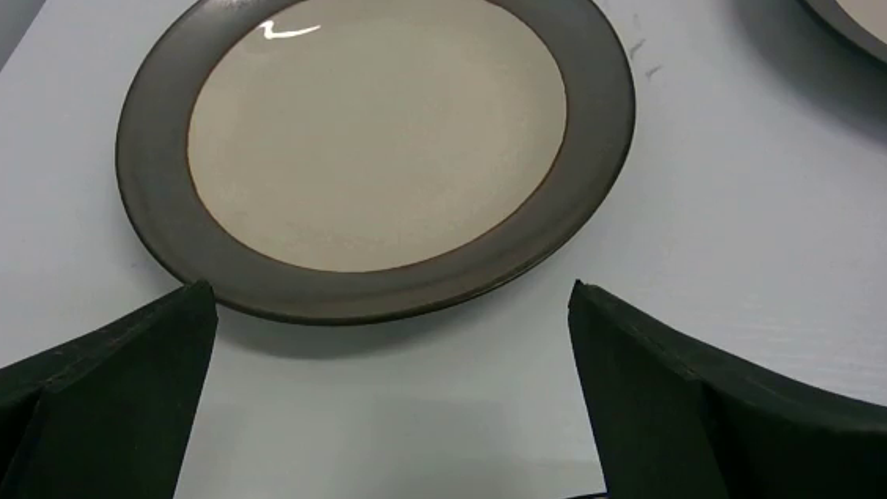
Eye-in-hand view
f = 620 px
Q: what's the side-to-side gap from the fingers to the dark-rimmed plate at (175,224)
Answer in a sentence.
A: The lateral offset of the dark-rimmed plate at (175,224) from the gripper fingertips is 9.1 cm to the left.
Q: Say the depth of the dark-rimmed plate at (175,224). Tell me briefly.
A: The dark-rimmed plate at (175,224) sits 25.2 cm from the camera.
